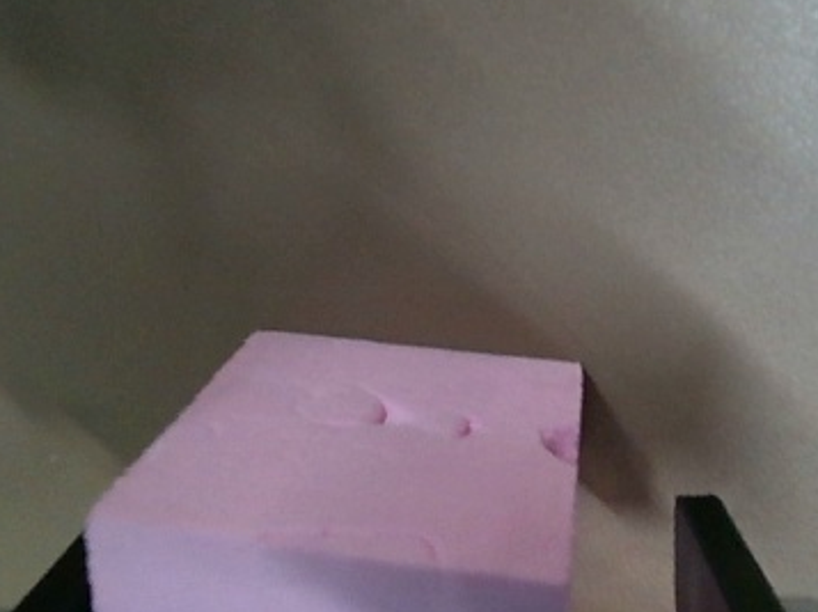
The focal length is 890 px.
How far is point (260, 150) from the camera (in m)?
0.156
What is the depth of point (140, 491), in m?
0.110
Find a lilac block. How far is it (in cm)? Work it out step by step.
Position in the image: (335, 555)
Edge pixels: (88, 532), (571, 532)
Span in pixels = 571 - 88 = 483 px
True span: about 5.8 cm
Depth = focal length * true span / span in pixels = 890 * 5.8 / 483 = 10.7 cm
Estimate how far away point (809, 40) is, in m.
0.138
